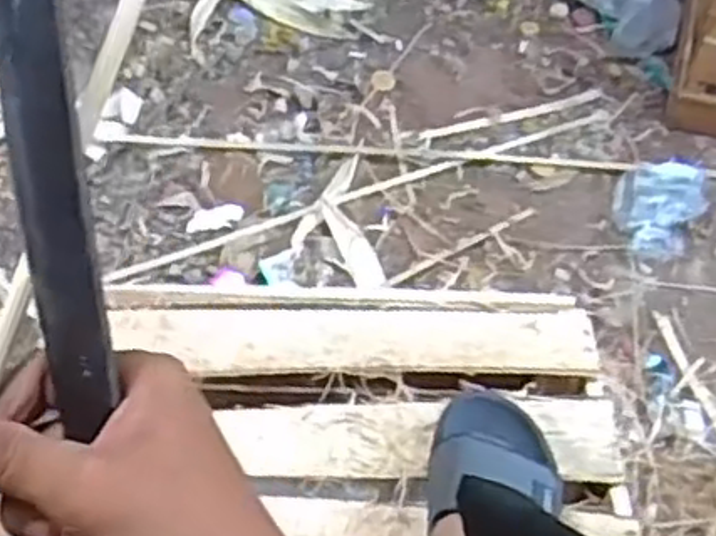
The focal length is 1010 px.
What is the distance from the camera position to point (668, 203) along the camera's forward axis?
1509mm

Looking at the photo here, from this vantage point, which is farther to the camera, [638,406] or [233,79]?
[233,79]

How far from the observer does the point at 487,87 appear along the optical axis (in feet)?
5.366

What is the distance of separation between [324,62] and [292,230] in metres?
0.336

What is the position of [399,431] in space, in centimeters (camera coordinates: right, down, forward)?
(3.4, 14.2, 89.1)

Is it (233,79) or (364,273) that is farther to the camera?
(233,79)

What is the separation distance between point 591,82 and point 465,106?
215mm

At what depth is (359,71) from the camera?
163.7 cm

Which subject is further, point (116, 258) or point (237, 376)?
point (116, 258)

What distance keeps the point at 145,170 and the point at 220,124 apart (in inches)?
5.57

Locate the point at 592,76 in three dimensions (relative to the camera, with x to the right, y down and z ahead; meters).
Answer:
(0.376, -0.312, 1.672)

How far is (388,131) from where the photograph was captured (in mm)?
1572

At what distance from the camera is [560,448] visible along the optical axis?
90.8 centimetres

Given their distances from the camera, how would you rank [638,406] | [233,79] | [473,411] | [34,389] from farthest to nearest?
[233,79] > [638,406] > [473,411] > [34,389]

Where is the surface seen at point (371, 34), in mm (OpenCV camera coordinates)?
(19, -389, 1677)

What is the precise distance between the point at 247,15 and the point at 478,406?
1.008 metres

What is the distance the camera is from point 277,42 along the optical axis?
166.6cm

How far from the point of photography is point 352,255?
1457 millimetres

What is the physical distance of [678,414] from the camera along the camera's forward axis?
54.30 inches

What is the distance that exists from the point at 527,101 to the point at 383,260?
1.255ft

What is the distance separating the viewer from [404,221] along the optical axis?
149.9 centimetres

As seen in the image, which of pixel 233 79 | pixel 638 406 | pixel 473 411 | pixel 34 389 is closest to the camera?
pixel 34 389

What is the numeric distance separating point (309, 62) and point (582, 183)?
18.68 inches
